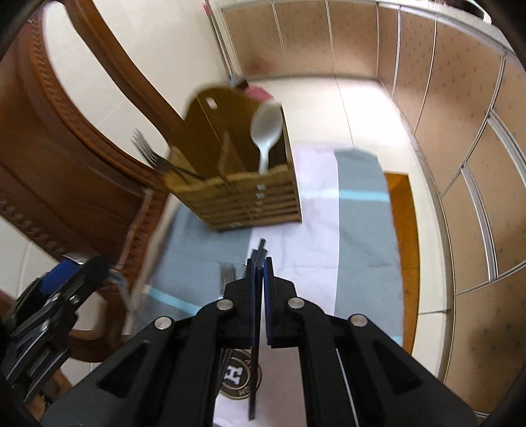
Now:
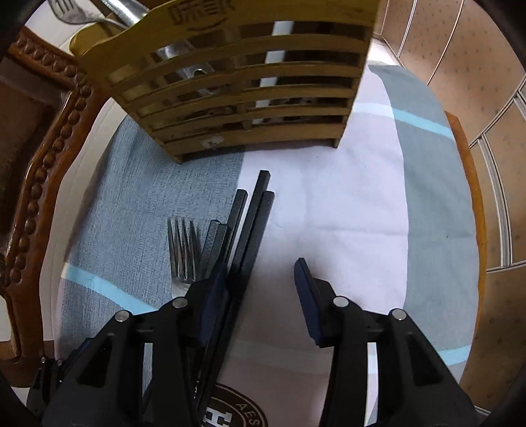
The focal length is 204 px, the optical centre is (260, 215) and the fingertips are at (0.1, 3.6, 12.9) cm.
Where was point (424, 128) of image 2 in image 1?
[362, 199]
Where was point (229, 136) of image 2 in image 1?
[244, 222]
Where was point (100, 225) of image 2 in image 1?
[169, 264]
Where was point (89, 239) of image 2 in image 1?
[162, 272]
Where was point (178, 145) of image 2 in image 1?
[218, 225]
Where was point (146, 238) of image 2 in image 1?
[200, 273]
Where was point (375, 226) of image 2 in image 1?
[318, 264]
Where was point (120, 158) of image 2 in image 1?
[181, 227]
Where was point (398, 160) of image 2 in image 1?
[336, 226]
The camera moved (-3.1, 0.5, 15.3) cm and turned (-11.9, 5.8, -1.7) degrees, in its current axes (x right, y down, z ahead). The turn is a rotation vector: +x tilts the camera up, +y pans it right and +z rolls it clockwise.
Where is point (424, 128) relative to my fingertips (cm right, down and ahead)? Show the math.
Match in image 1: (362, 199)
Lens distortion: too large to triangulate
Depth ≈ 13.8 cm
Right of the camera ≈ 16.3 cm
Down from the camera ≈ -8.6 cm
Offset = (right, down, depth) - fingertips = (16.3, -8.6, 13.8) - (0.1, 3.6, 12.9) = (16.2, -12.2, 0.9) cm
Would closing now pinch that exact spot? no
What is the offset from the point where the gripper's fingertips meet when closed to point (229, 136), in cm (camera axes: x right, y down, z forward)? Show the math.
Match in image 1: (244, 222)
Lens distortion: too large to triangulate
Depth ≈ 13.7 cm
Right of the camera ≈ -2.2 cm
Down from the camera ≈ -5.7 cm
Offset = (right, down, depth) - fingertips = (-2.2, -5.7, 13.7) - (0.1, 3.6, 12.9) = (-2.3, -9.3, 0.8) cm
Would closing now pinch that exact spot? no
